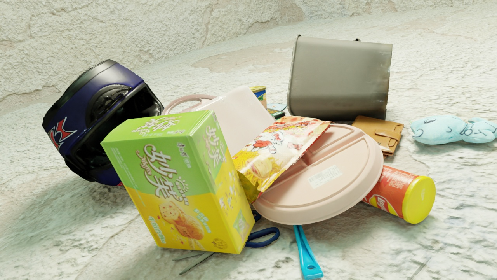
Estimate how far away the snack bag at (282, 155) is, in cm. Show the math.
Edges: (247, 199), (329, 121)
Physical size ≈ 19.3 cm
Apparent size = √((329 − 247)² + (199 − 121)²) = 113 px
Focal length ≈ 360 px
Distance from the camera = focal length × physical size ÷ apparent size = 360 × 19.3 ÷ 113 = 61.5 cm
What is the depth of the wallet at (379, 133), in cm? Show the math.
Edges: (351, 125), (401, 137)
Physical size ≈ 10.9 cm
Apparent size = √((401 − 351)² + (137 − 125)²) = 51 px
Distance from the camera = focal length × physical size ÷ apparent size = 360 × 10.9 ÷ 51 = 76.9 cm
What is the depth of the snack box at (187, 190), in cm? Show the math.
Edges: (153, 116), (203, 251)
Physical size ≈ 21.2 cm
Apparent size = √((203 − 153)² + (251 − 116)²) = 144 px
Distance from the camera = focal length × physical size ÷ apparent size = 360 × 21.2 ÷ 144 = 53.0 cm
